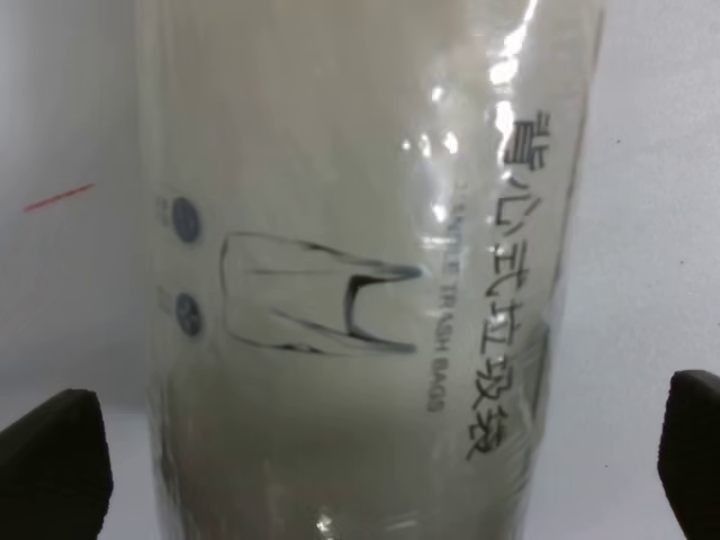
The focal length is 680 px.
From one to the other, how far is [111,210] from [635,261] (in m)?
0.105

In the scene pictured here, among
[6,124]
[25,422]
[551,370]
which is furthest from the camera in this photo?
[551,370]

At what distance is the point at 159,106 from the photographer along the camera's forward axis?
0.122 meters

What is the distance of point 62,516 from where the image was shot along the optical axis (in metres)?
0.104

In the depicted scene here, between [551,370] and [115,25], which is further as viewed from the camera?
[551,370]

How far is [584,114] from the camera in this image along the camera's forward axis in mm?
131

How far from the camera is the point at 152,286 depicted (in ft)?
0.437

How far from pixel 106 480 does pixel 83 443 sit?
0.041 feet

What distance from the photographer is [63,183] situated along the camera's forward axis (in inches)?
5.05

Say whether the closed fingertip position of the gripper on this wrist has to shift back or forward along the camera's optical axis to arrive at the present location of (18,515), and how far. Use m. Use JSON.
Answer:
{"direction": "back", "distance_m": 0.027}

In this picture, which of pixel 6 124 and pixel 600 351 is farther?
pixel 600 351

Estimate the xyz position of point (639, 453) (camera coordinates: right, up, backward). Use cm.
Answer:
(6.3, -4.2, -15.9)

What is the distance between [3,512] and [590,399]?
0.116 meters

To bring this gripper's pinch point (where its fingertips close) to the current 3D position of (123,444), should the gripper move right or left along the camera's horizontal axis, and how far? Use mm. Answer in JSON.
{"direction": "left", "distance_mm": 55}

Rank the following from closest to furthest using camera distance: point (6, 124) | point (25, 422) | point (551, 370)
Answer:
point (25, 422)
point (6, 124)
point (551, 370)

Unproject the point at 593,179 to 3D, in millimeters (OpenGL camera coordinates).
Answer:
(46, 18, -137)

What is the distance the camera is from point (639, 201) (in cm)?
13.9

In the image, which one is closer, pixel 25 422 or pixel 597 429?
pixel 25 422

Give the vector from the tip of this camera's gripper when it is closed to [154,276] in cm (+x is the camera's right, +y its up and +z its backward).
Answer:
(-4.4, 2.7, -1.2)

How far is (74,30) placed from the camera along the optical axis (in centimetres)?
12.0

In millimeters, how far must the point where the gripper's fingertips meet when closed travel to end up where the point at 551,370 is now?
47

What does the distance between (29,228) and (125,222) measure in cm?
1.7

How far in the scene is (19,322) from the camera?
136 mm

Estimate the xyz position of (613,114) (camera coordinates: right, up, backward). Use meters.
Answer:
(0.048, 0.030, -0.133)

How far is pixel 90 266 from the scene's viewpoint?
0.438 feet
